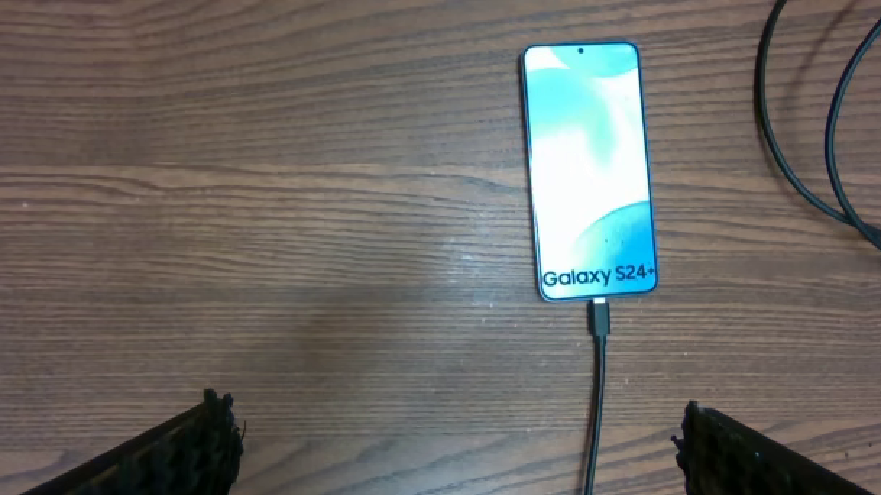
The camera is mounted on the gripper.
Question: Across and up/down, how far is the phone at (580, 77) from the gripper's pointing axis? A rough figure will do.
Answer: right: 72 millimeters / up: 47 millimeters

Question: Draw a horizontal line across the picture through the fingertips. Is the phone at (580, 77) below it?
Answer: no

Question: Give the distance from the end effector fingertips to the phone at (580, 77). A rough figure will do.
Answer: 254 millimeters

